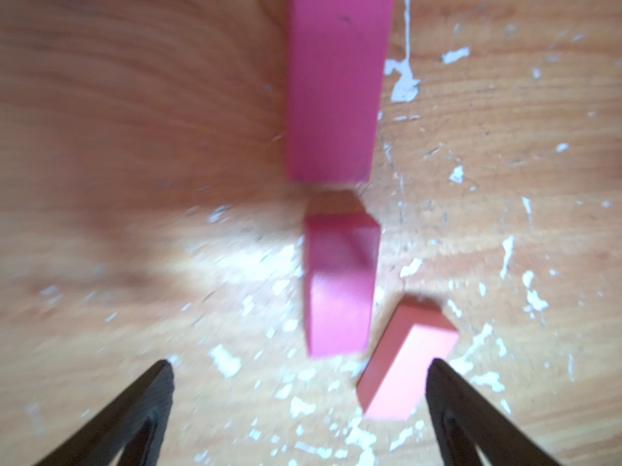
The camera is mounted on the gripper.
**the camera and point 310,207 less than 6.8 cm apart? Answer in JSON.**
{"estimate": false}

**Give me the depth of point 76,122. Give it in cm. Answer in JSON.**
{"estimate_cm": 7.9}

**From this vantage point, how far off is point 151,101 (cm)? Answer in JSON.**
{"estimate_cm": 8.1}

